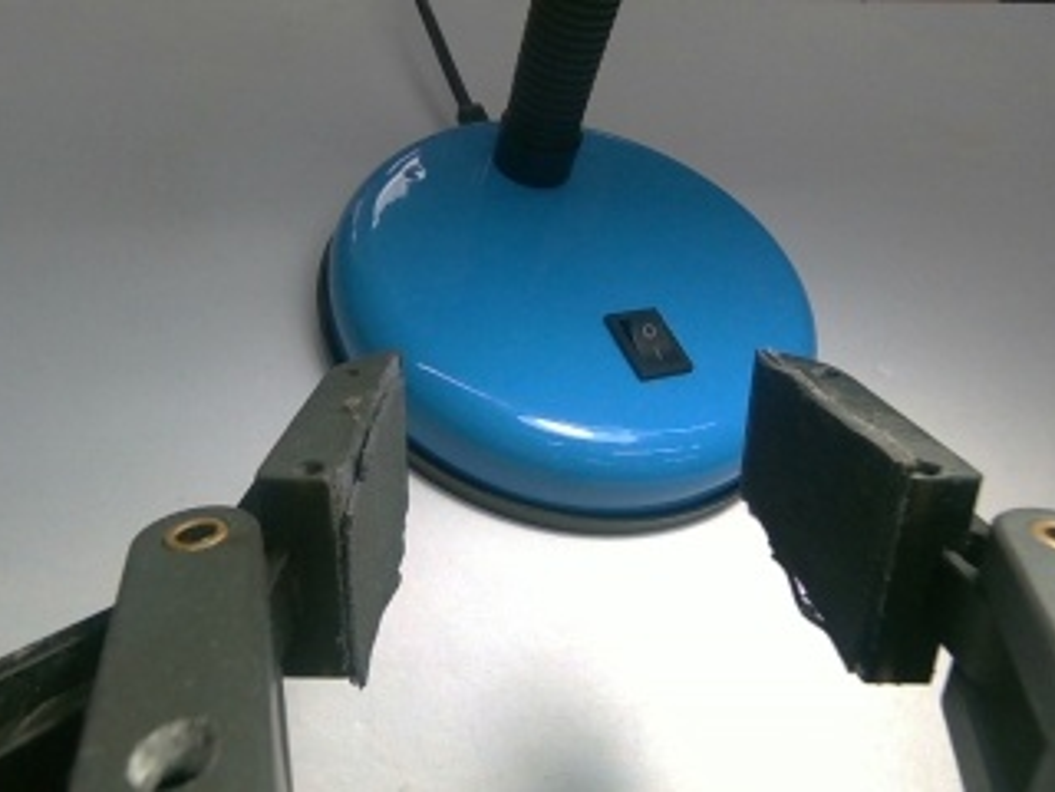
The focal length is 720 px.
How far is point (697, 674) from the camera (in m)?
0.152
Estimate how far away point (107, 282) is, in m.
0.187
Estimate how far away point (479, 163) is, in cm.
20.9
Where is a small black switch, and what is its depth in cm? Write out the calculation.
Position in the image: (651, 351)
Endpoints: (627, 313), (668, 374)
Size in pixels = sqrt((668 - 627)^2 + (374 - 313)^2) = 73 px
Actual size ≈ 1.8 cm
Distance = focal length * actual size / size in pixels = 720 * 1.8 / 73 = 17.8 cm
